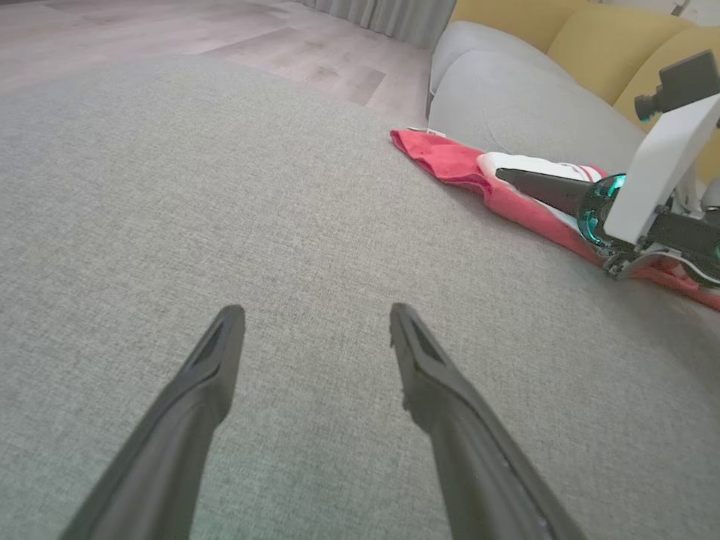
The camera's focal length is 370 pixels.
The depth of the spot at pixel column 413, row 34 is 3.264 meters.
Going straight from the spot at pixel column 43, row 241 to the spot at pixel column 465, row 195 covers 0.268 meters.
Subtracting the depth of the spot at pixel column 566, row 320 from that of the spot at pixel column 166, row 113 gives 0.040 meters.
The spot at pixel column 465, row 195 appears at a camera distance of 0.292 meters.
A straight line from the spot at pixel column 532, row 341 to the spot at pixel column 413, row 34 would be 3.707 meters long.
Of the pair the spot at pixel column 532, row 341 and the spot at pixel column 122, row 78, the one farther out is the spot at pixel column 122, row 78.
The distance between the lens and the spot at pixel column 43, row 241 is 0.150 meters.
